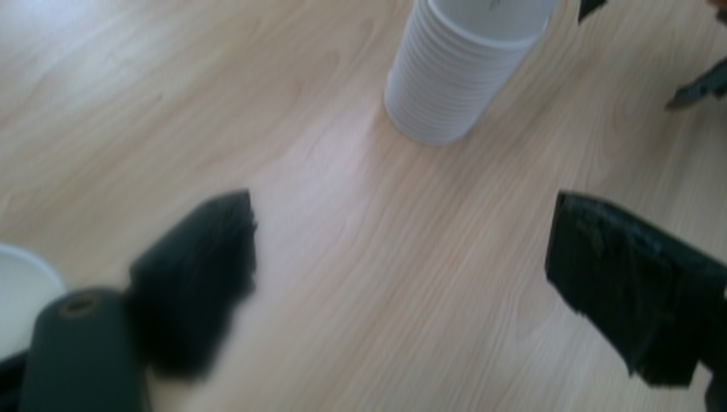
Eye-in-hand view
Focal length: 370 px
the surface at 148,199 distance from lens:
22.3 centimeters
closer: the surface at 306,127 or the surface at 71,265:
The surface at 71,265
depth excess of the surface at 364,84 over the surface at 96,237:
7.5 centimeters
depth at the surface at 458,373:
21.6 centimeters
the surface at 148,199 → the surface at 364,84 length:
16.9 centimeters
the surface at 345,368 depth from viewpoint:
20.6 centimeters
